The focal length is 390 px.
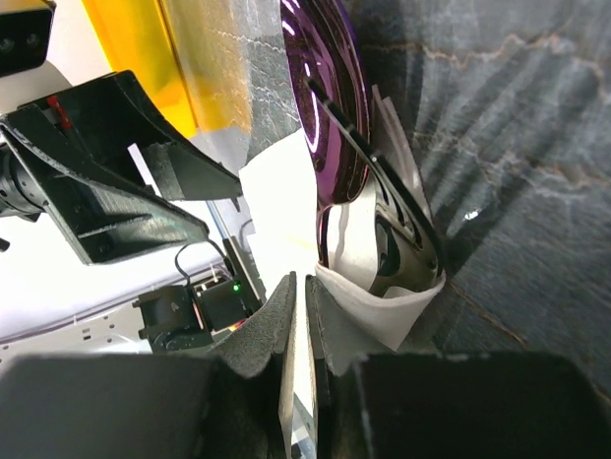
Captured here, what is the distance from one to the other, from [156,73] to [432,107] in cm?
38.8

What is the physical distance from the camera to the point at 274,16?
0.12 meters

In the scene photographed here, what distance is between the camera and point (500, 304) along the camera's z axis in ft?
0.23

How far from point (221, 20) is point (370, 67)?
126 millimetres

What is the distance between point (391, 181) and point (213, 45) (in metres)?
0.18

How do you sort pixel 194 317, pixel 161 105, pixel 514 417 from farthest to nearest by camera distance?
pixel 194 317
pixel 161 105
pixel 514 417

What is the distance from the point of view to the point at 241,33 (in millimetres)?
155

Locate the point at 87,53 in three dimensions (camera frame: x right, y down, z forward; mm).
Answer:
(-324, -261, 567)

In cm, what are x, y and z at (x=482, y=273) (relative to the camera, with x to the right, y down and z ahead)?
(3.3, 0.8, 7.1)

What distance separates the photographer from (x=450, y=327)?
8.9 centimetres

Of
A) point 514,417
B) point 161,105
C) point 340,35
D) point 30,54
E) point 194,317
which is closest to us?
point 514,417

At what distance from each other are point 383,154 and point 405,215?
0.048ft

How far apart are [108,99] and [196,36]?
0.08 m

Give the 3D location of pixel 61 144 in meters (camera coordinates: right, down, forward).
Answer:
(-0.138, -0.048, 0.216)

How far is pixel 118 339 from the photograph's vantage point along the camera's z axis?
472 millimetres

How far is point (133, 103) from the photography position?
267 millimetres

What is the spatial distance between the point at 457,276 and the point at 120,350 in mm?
482

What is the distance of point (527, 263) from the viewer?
0.198ft

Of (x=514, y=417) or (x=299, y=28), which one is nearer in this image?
(x=514, y=417)

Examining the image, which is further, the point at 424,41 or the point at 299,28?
the point at 299,28

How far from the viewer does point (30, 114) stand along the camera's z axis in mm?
209

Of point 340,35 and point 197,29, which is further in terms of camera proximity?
point 197,29

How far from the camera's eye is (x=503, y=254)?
0.212 ft
